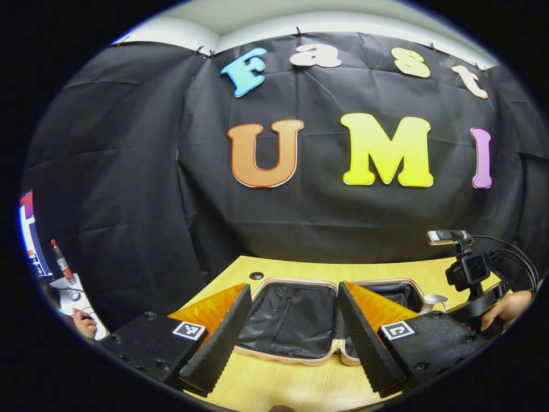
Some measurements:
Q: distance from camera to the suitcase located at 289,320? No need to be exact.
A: About 14 inches
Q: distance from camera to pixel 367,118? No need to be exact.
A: About 20 inches
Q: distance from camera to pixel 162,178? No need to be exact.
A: About 26 inches
